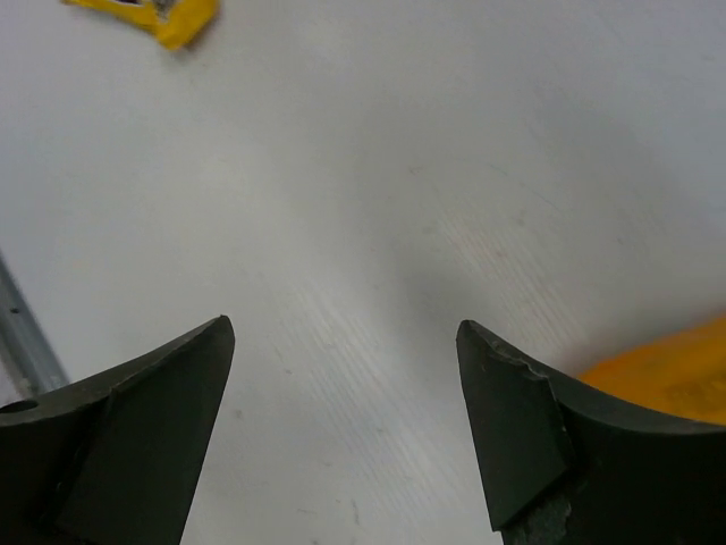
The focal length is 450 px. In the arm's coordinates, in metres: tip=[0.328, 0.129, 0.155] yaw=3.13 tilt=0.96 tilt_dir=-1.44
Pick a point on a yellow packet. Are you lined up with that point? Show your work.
Yellow packet: at (175, 22)
Spot straight below the gripper: (397, 317)
Offset right in the image ≈ -0.142 m
Offset up in the image ≈ 0.192 m
Image right, in the arm's axes = (cos(yaw), sin(yaw)) = (cos(3.13), sin(3.13)) = (-1.000, 0.012)
Image up, in the arm's axes = (-sin(yaw), cos(yaw)) = (-0.012, -1.000)
Move = offset right × image right + offset up × image up = -0.142 × (-1.000, 0.012) + 0.192 × (-0.012, -1.000) = (0.140, -0.194) m
Goal = tip + move = (0.328, 0.129) + (0.140, -0.194) = (0.468, -0.065) m
Length of the move = √(0.140² + (-0.194)²) = 0.239 m
Lined up (within 0.02 m)? 0.239 ≥ 0.02, so no
